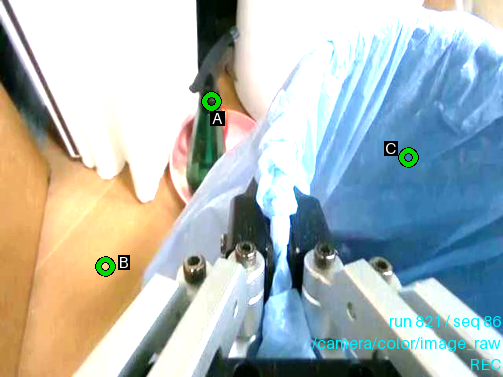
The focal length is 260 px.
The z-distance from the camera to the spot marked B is 416 mm.
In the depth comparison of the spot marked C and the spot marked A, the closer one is the spot marked C.
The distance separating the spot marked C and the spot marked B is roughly 435 mm.
